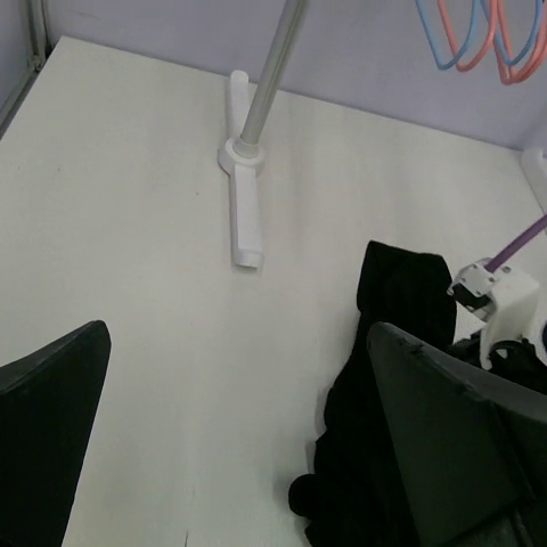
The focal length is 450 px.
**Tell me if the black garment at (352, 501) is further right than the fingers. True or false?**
True

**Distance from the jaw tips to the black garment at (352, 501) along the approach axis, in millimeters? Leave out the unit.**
13

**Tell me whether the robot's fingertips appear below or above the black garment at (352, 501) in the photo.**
Above

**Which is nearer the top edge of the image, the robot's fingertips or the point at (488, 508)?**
The robot's fingertips

